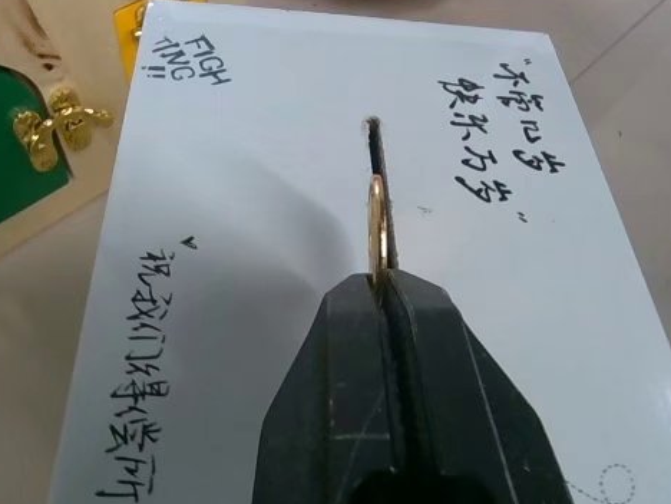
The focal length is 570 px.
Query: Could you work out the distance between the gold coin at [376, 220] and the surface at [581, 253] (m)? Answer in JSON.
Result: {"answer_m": 0.051}
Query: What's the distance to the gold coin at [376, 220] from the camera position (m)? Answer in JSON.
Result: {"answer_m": 0.118}
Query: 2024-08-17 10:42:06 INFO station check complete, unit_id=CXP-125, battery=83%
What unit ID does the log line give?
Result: The unit ID is CXP-125.
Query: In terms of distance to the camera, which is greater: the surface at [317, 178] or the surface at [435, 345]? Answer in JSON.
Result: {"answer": "surface at [317, 178]"}
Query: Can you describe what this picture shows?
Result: A dark gripper holds a thin, gold-coloured, coin-like object at a narrow slot in a white surface with black handwriting on it, and part of a wooden object with gold-coloured metal fittings is at the left.
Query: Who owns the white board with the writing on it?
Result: Can't tell from the photo.
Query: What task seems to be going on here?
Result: The gripper seems to be putting a coin-like object into a slot.
